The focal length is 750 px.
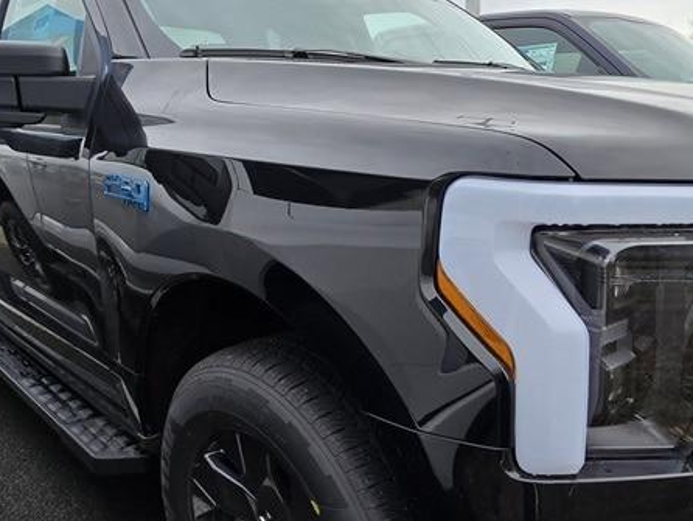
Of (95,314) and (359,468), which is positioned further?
(95,314)

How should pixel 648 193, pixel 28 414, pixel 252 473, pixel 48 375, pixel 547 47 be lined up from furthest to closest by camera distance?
pixel 547 47
pixel 28 414
pixel 48 375
pixel 252 473
pixel 648 193

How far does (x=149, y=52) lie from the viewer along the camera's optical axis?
2.13m

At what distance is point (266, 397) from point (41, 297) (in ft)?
4.75

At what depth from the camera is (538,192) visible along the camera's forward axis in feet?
3.59

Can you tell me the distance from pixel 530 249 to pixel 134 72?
4.40 ft

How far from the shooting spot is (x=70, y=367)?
8.56ft

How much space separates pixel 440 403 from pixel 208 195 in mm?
754

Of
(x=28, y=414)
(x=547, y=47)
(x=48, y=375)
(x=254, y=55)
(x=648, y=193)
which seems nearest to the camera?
(x=648, y=193)

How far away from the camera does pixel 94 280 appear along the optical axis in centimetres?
221

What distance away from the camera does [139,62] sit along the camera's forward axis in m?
2.08

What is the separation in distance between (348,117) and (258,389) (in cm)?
57

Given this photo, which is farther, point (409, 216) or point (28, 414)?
point (28, 414)

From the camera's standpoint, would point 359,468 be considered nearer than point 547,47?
Yes

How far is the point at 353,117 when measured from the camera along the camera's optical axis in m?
1.46

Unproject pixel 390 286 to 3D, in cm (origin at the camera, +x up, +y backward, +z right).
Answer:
(-4, -125, 8)

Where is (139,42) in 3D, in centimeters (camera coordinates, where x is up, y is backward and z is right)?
(58, -216, -54)

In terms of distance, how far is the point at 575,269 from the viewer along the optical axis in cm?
109

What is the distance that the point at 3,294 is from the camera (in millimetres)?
3121

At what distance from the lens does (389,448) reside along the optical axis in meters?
1.29

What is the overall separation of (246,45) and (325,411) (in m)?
1.20

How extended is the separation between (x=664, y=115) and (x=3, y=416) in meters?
3.58

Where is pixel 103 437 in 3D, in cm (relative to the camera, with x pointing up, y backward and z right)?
(-53, -236, -71)
